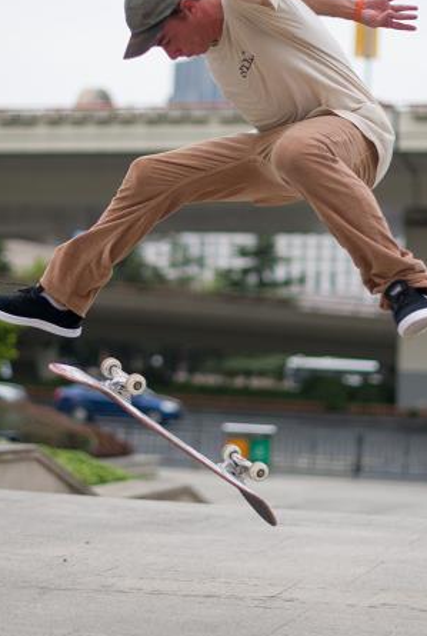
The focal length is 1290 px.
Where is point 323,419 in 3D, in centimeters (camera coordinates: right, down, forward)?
(455, 419, 5361)

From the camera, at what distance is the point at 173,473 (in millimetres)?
28679

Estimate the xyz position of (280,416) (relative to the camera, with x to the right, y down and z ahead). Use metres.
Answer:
(2.87, 4.21, 55.38)

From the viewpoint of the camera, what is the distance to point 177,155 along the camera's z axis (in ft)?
19.4

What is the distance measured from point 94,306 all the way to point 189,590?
62543mm

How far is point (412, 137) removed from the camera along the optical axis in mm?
42736

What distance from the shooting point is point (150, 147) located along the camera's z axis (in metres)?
45.8

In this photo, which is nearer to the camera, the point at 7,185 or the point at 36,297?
the point at 36,297

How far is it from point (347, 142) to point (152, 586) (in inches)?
90.3

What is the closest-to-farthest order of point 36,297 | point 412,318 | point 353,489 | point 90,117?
point 412,318 < point 36,297 < point 353,489 < point 90,117

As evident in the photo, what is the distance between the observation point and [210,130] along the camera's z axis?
4471 centimetres

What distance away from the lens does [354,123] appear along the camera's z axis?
552 cm

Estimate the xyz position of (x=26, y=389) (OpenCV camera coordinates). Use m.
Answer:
(-9.25, 3.53, 63.94)

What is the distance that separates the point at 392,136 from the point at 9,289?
2.00 meters

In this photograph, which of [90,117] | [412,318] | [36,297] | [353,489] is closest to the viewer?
[412,318]

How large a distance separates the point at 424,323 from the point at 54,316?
182cm

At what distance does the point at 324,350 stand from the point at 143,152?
87.3 feet

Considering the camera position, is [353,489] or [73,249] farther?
[353,489]

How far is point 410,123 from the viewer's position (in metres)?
43.1

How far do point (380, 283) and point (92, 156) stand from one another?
42361 millimetres

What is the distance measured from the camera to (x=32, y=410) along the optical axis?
933 inches

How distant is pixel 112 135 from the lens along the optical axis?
46.2 meters
